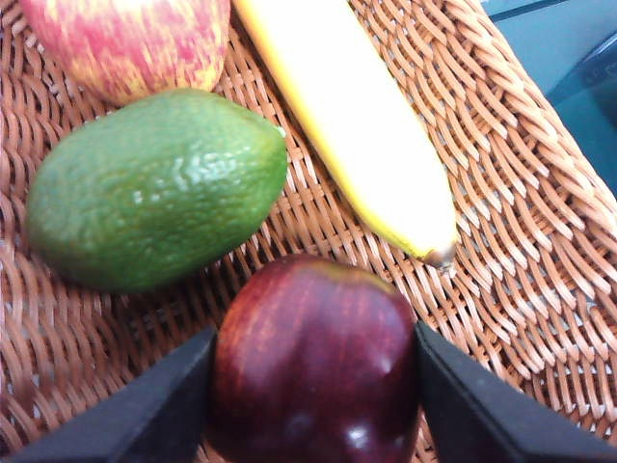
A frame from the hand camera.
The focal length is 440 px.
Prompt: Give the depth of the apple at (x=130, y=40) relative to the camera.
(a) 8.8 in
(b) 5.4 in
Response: (b) 5.4 in

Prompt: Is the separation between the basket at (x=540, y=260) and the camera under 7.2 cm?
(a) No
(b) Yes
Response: (a) No

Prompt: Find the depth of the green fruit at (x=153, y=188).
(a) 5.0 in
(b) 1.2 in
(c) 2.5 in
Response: (a) 5.0 in

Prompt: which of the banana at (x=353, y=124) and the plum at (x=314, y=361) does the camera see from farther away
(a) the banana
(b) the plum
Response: (a) the banana

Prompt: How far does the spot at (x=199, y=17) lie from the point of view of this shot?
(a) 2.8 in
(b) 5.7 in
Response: (b) 5.7 in

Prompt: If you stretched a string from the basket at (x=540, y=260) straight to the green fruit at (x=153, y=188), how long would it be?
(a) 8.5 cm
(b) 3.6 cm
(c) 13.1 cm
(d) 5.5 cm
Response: (c) 13.1 cm

